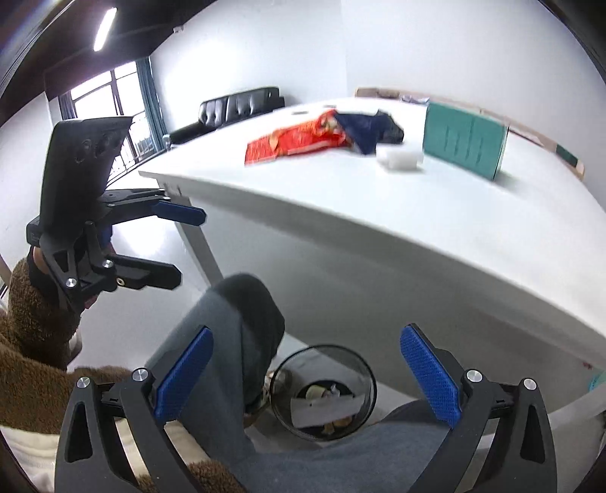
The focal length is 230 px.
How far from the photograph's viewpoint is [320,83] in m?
1.606

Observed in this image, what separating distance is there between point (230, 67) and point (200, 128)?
2.965ft

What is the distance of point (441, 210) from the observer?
0.156 m

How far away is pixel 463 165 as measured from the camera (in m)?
0.214

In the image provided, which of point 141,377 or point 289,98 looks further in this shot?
point 289,98

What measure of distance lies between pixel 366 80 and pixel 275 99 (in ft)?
3.171

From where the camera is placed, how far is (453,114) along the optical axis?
187 millimetres

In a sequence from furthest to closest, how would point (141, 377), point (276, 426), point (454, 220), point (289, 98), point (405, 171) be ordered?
point (289, 98) → point (276, 426) → point (405, 171) → point (454, 220) → point (141, 377)

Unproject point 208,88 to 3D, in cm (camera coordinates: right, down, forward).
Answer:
(-132.6, -236.3, 236.4)

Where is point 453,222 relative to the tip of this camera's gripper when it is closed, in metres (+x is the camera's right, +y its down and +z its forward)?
(0.108, -0.065, 0.017)

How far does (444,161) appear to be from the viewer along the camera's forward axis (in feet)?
0.768

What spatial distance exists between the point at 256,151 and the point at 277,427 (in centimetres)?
70.2

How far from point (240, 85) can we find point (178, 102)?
1780 millimetres

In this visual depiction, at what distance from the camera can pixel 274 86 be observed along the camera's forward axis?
1850 mm

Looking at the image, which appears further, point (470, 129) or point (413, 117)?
point (413, 117)

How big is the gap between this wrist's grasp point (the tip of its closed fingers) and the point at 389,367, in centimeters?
69.3

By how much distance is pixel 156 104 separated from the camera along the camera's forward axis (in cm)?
322.9

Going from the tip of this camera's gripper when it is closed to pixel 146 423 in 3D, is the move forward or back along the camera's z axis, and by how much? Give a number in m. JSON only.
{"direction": "back", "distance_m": 0.086}

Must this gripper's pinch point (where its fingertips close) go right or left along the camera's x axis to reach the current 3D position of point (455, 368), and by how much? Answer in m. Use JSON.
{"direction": "right", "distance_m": 0.058}

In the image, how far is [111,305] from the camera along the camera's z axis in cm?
104.0

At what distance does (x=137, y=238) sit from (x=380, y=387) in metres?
1.879

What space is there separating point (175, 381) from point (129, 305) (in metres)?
1.360

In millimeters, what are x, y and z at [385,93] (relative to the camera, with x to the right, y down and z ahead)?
(563, -1174, 1255)

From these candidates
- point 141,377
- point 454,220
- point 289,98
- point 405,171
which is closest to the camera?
point 141,377

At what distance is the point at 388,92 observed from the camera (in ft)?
4.091

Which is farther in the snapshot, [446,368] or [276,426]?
[276,426]

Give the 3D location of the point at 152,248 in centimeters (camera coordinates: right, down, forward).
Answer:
(-106.4, -8.9, 138.1)
